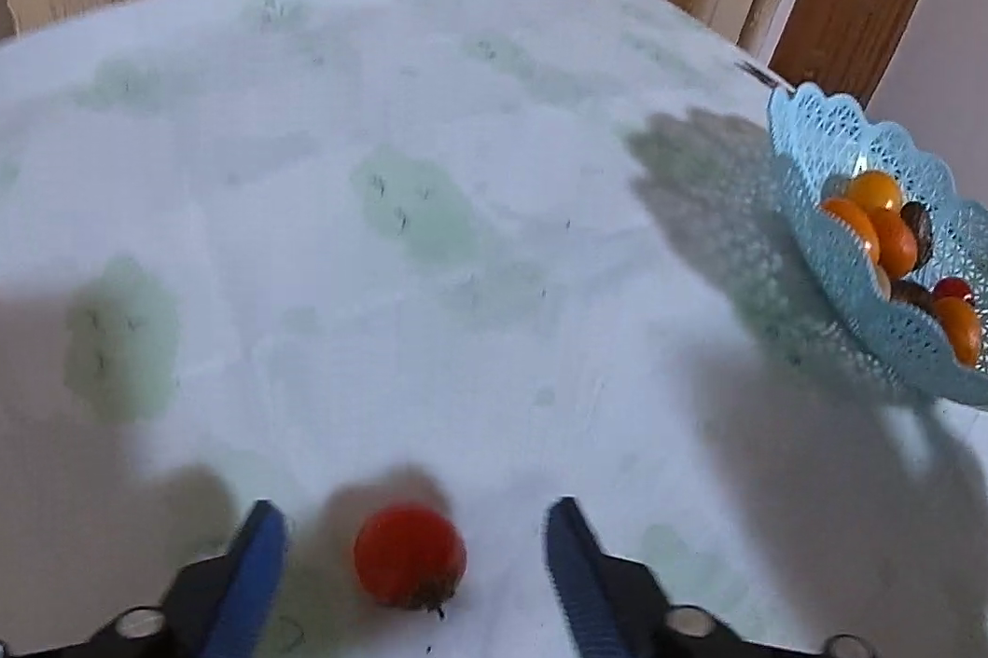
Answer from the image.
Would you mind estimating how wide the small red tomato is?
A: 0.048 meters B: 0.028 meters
B
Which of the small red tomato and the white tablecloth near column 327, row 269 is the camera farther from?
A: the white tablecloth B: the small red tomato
A
